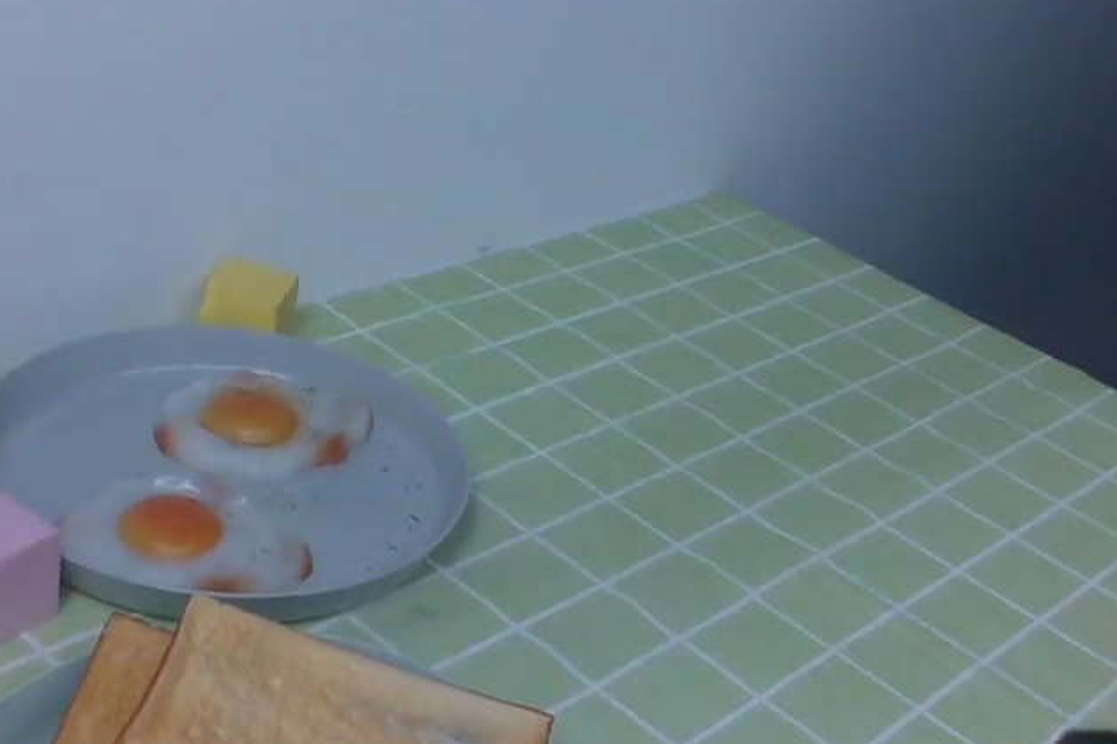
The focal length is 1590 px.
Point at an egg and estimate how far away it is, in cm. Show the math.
Location: (253, 426)
Endpoints: (161, 412), (360, 445)
Apparent span = √((360 - 161)² + (445 - 412)²) = 202 px
Physical span ≈ 8.7 cm
Distance from the camera = focal length · physical span / apparent span = 1590 · 8.7 / 202 = 68.5 cm
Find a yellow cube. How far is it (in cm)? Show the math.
Location: (246, 290)
Endpoints: (205, 288), (293, 306)
Apparent span = √((293 - 205)² + (306 - 288)²) = 90 px
Physical span ≈ 4.1 cm
Distance from the camera = focal length · physical span / apparent span = 1590 · 4.1 / 90 = 72.4 cm
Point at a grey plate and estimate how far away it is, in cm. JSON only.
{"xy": [66, 414], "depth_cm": 67.8}
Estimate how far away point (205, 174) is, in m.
0.709
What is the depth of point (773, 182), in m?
1.075
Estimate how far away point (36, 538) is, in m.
0.542
